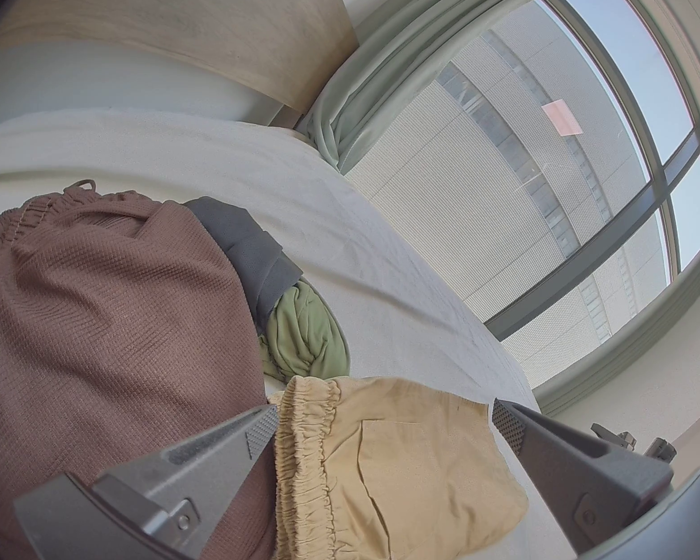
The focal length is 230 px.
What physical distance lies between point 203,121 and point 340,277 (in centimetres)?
45.1

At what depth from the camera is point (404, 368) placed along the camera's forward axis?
35.3cm

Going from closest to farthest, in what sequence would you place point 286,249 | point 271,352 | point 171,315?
point 171,315, point 271,352, point 286,249

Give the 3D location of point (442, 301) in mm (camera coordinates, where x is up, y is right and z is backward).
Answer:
(-80, 343, -818)

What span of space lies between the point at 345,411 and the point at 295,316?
102mm

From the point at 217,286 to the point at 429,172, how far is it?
1.137m

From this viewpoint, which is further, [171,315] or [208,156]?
[208,156]

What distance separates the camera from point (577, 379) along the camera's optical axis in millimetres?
1124

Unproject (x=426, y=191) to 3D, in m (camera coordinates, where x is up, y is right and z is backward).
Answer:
(0.448, 0.375, -1.089)

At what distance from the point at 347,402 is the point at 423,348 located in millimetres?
335

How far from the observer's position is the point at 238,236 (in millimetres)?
211

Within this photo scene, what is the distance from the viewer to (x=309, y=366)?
0.701 ft

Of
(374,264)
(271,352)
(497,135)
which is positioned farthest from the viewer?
(497,135)

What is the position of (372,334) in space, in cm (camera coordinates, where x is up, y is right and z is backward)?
(-8.6, 3.5, -35.8)

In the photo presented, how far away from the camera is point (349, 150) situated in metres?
0.960

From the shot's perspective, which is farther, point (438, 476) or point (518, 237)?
point (518, 237)

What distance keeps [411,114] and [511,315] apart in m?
1.287

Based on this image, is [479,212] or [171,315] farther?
[479,212]

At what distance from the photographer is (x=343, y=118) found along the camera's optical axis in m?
0.857

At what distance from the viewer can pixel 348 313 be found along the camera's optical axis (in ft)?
1.155

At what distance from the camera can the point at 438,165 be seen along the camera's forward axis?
3.350 ft

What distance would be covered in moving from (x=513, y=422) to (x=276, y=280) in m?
0.211

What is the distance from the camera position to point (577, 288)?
104.1 cm
